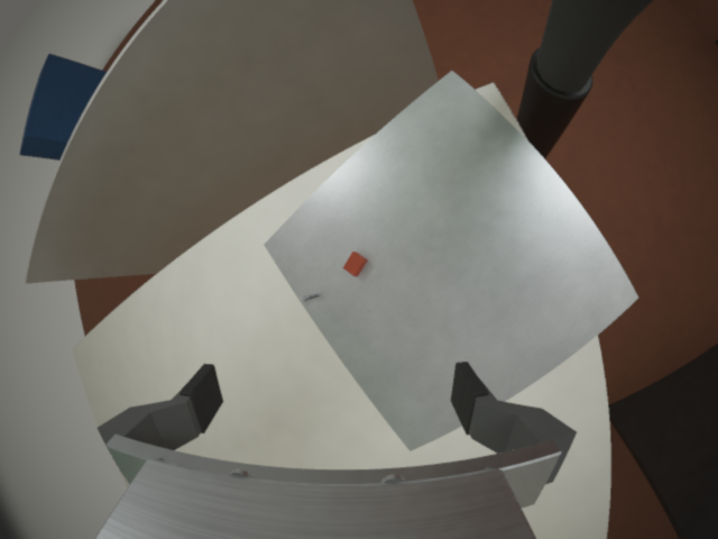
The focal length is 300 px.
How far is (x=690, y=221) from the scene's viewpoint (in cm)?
78.1

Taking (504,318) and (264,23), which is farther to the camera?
(264,23)

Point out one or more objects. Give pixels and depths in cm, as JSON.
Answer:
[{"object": "block", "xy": [355, 264], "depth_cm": 39.5}, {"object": "bolt", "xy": [310, 297], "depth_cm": 43.0}]

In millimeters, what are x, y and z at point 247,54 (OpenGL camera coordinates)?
(-238, 457, -507)

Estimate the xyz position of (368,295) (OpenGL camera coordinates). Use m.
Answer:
(0.013, -0.035, -0.405)

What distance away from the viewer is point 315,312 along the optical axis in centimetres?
43.6

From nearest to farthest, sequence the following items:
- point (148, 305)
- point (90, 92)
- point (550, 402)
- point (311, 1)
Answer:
point (550, 402) → point (311, 1) → point (148, 305) → point (90, 92)

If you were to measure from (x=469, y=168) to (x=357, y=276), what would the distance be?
203 mm

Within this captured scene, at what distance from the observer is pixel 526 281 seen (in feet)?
1.080

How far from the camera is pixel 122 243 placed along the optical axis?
105.5cm

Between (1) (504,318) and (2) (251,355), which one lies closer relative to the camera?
(1) (504,318)

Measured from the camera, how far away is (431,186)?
367 mm

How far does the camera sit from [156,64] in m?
0.413

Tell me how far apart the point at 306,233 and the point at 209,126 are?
20.68 inches

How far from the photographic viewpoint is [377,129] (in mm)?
1052

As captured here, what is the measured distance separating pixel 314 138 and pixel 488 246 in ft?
2.666

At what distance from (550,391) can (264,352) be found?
435 millimetres

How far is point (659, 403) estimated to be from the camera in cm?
73.6
